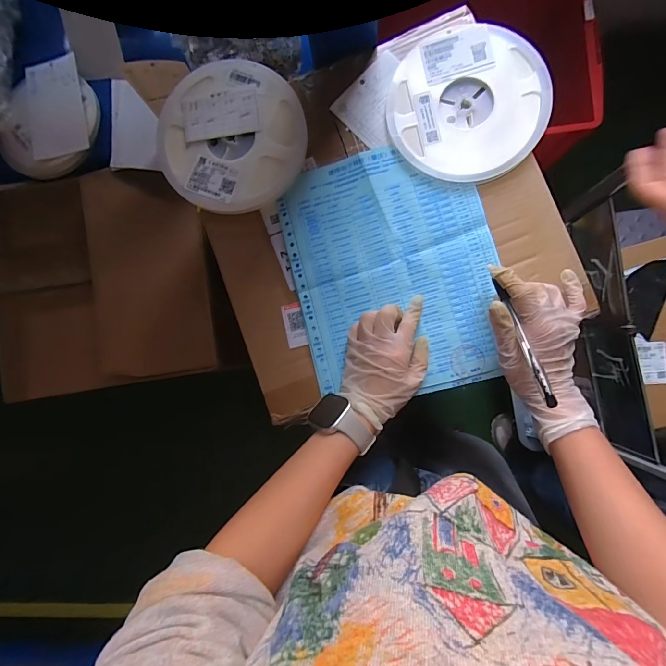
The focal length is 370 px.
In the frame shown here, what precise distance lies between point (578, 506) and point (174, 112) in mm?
585

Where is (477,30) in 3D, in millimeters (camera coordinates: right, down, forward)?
(165, -344, 416)

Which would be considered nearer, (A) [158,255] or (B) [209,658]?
(B) [209,658]

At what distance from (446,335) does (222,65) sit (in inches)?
16.33

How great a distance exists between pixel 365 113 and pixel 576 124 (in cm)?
83.1

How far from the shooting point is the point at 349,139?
0.440m

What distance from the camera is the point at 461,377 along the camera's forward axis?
1.310ft

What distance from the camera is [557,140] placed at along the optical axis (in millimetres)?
993

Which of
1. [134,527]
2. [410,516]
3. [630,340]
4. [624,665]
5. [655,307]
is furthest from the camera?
[655,307]

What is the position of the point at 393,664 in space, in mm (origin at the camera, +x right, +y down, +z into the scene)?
(25, 138, 153)

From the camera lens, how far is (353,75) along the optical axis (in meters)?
0.439

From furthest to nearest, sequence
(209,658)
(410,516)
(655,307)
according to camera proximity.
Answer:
(655,307) > (410,516) > (209,658)

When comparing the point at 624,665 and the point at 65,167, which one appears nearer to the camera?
the point at 624,665

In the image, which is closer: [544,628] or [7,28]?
[544,628]

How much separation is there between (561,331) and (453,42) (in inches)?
13.69

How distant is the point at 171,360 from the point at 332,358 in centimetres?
41.9

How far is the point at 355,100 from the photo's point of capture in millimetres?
438

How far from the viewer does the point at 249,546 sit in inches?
10.79

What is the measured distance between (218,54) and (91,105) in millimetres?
272

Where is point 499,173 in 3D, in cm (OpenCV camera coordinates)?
(18.7, -17.9, 41.2)

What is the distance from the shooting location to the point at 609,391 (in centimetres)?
70.7

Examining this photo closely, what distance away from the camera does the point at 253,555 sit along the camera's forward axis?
273mm

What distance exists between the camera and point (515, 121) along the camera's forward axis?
0.406m
